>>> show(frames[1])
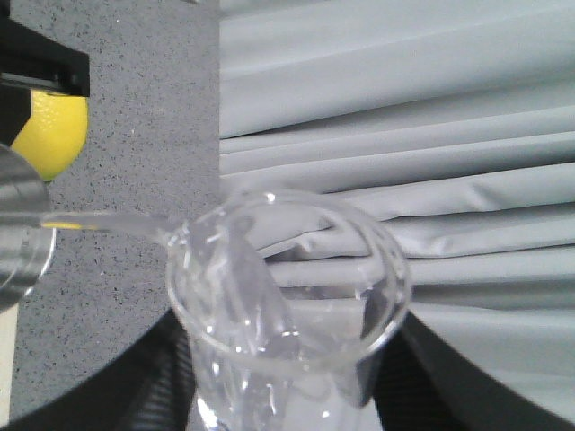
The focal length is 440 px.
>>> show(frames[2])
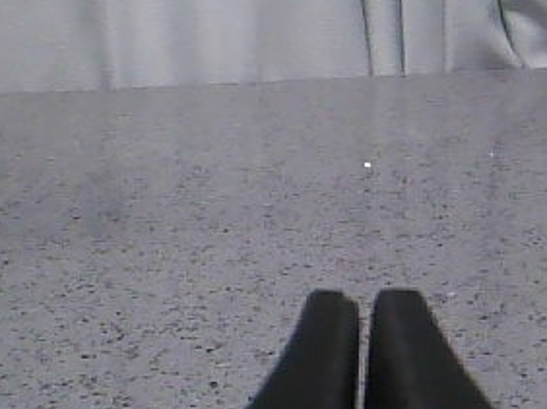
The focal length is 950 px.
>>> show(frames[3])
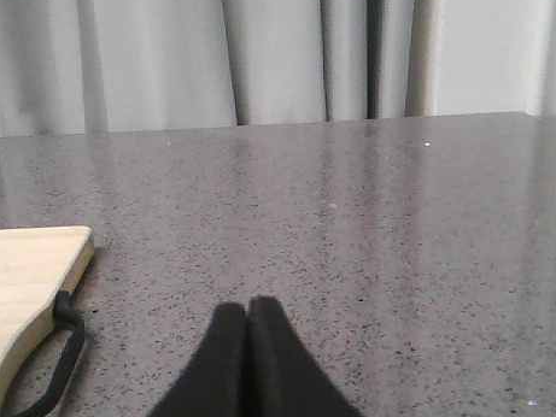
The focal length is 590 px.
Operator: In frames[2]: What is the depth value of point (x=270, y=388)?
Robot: approximately 0.092 meters
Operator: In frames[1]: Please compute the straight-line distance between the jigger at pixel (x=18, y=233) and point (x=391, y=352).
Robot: approximately 0.101 meters
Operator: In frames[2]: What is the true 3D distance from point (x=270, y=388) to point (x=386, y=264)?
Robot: approximately 0.325 meters
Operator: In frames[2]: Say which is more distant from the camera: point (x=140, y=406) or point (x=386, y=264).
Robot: point (x=386, y=264)
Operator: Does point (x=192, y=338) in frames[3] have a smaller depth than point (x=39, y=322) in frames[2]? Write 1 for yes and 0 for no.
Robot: 1
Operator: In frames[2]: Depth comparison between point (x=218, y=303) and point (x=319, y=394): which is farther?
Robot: point (x=218, y=303)
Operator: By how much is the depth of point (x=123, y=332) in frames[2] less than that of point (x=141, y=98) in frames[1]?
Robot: 0.095 meters
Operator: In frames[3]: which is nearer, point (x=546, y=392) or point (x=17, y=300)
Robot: point (x=546, y=392)
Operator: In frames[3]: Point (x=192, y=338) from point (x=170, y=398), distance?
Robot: approximately 0.231 meters
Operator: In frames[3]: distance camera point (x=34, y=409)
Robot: approximately 0.241 meters
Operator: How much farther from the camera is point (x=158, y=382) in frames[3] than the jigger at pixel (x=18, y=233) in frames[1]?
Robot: 0.154 meters
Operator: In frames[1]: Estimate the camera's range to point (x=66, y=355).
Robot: approximately 0.357 meters
